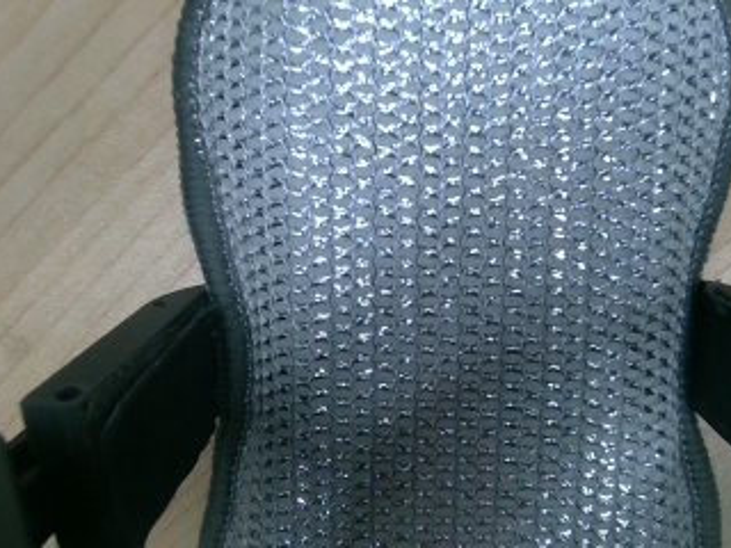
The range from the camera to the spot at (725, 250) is 4 inches.
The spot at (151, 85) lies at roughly 4 inches from the camera.
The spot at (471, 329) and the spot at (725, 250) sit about 2 inches from each other.
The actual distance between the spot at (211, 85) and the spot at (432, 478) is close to 3 inches.
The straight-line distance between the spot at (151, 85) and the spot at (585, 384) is 4 inches.
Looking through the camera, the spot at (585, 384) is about 3 inches away.
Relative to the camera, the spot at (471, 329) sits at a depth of 3 inches.
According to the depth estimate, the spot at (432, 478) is 3 inches from the camera.
